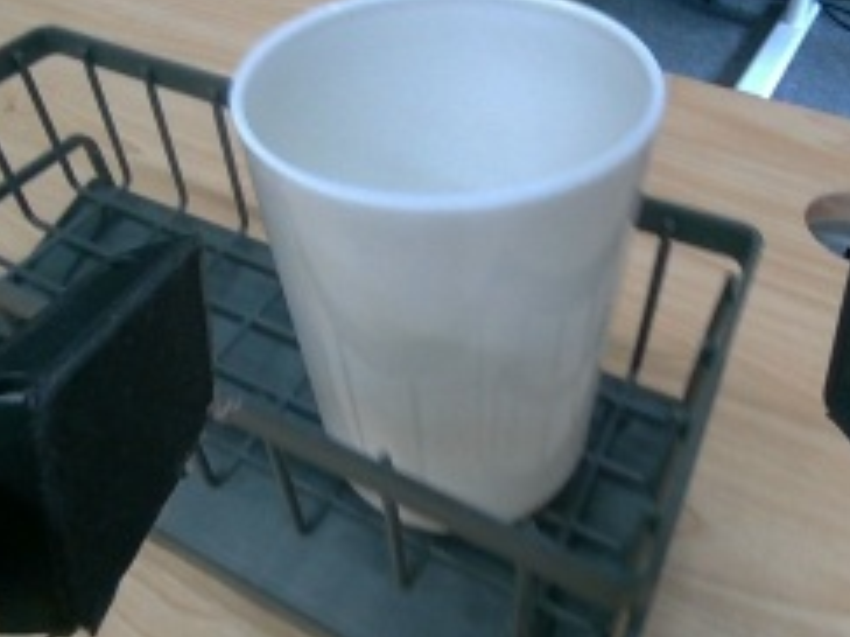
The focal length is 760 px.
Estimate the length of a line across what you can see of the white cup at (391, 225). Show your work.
Real span ≈ 6.1 cm
Edge pixels: (256, 193), (616, 278)
Span in pixels = √((616 - 256)² + (278 - 193)²) = 370 px
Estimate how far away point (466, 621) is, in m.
0.188
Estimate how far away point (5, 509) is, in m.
0.062
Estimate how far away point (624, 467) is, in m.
0.195
